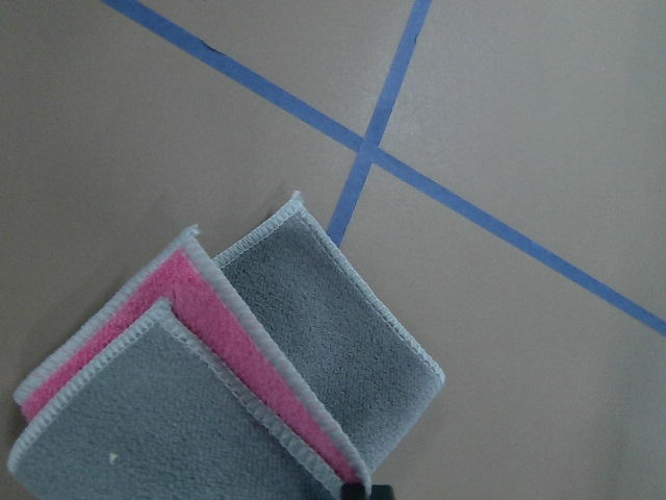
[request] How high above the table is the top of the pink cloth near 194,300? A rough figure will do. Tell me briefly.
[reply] It reaches 0.05 m.
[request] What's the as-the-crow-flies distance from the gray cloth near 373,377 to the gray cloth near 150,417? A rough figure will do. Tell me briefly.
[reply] About 0.11 m apart.
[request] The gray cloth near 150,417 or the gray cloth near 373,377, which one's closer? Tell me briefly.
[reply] The gray cloth near 150,417, by the look of it.
